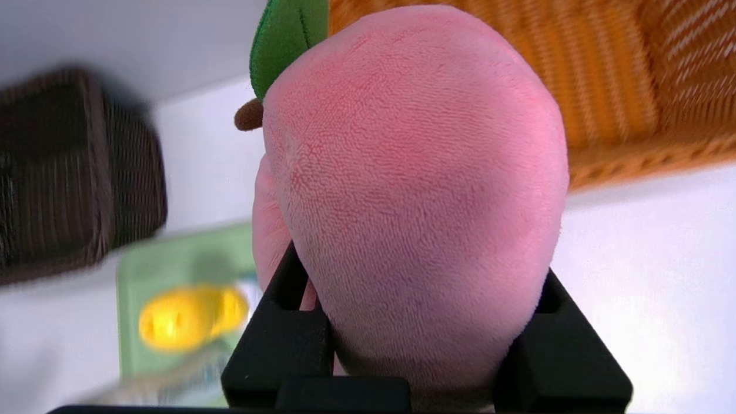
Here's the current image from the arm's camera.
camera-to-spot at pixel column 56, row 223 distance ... 468 millimeters.
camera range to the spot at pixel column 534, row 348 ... 68 millimeters.
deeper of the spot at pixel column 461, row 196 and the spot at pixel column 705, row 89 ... The spot at pixel column 705, row 89.
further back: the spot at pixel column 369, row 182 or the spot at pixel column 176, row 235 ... The spot at pixel column 176, row 235.
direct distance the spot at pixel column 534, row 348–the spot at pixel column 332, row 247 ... 41 millimeters.
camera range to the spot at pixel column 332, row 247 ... 67 millimeters.
